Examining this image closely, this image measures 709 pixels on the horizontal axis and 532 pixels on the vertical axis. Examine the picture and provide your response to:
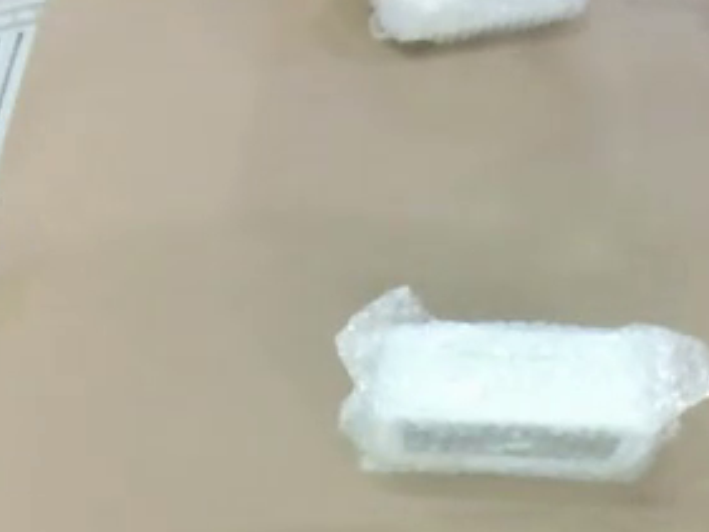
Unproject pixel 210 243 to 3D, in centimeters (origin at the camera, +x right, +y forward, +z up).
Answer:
(-9.2, 58.9, 1.6)

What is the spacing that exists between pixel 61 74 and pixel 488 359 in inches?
17.98

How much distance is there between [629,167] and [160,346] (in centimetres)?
31.8

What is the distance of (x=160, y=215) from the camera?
60.9cm

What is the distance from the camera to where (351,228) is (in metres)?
0.58

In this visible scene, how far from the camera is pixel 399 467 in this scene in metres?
0.48

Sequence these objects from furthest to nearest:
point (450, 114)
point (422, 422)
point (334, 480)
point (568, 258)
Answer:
point (450, 114), point (568, 258), point (334, 480), point (422, 422)

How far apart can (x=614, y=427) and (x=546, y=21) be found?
0.37 metres

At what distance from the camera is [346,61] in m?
0.67

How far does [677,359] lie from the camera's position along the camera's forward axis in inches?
16.19

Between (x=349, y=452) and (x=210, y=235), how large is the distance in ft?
0.59

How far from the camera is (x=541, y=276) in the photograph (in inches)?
21.37

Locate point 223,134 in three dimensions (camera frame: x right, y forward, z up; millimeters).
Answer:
(-93, 643, 93)

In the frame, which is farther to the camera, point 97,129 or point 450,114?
point 97,129

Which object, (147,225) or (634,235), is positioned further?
(147,225)

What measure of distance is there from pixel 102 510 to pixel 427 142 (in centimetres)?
31.3

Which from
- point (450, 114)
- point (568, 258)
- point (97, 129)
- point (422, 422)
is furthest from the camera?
point (97, 129)

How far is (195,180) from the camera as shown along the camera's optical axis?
62.1 centimetres

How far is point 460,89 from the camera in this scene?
2.090 feet

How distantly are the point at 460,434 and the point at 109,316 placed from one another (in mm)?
250

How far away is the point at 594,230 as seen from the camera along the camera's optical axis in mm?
557

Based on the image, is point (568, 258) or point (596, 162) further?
point (596, 162)

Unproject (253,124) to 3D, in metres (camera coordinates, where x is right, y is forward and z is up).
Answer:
(-0.071, 0.643, 0.100)
